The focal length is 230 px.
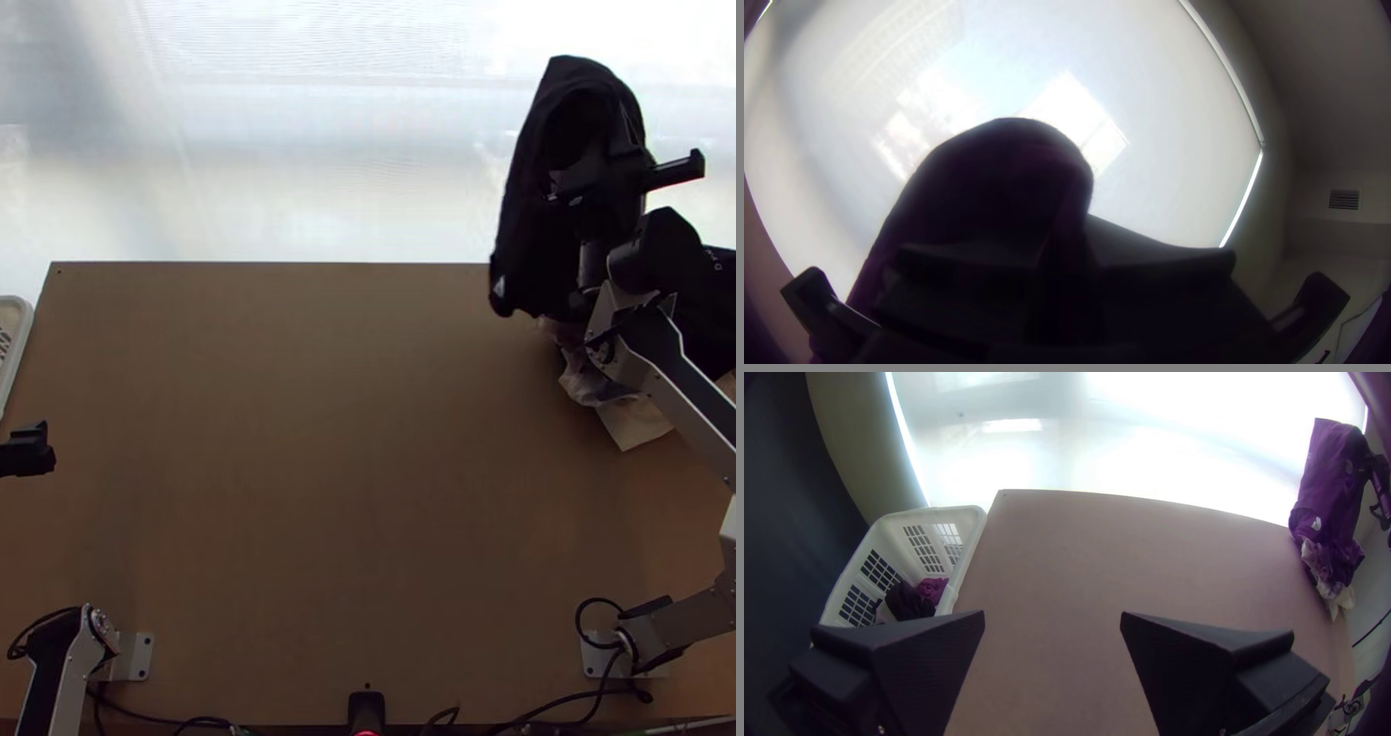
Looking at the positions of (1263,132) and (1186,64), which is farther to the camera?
(1263,132)

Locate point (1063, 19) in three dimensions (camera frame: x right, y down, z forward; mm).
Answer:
(-10, -304, 456)

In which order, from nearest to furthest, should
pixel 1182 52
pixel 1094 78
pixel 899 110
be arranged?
1. pixel 899 110
2. pixel 1094 78
3. pixel 1182 52

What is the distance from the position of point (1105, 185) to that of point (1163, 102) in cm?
25.8

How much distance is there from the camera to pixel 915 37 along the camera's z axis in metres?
0.345

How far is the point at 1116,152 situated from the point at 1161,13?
456mm

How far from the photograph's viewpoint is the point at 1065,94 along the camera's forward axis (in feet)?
1.480

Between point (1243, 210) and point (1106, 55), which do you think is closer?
point (1106, 55)

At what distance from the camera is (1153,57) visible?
532mm

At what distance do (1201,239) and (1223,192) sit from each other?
171 millimetres

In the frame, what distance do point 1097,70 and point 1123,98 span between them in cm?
8.7

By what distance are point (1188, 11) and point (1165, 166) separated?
55.1 cm

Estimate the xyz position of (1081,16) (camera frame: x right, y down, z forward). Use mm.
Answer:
(29, -322, 470)

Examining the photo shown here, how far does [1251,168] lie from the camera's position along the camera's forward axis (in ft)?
2.238

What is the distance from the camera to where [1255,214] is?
598mm

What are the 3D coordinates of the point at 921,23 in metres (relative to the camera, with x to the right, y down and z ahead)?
(-0.301, -0.271, 0.349)

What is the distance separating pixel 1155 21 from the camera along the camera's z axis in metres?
0.544

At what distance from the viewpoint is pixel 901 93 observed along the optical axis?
1.106ft

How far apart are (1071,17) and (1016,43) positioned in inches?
5.77

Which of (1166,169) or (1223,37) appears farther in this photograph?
(1223,37)

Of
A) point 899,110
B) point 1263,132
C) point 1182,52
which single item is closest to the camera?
point 899,110

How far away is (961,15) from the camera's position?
0.380 m

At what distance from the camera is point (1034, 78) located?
43.1cm
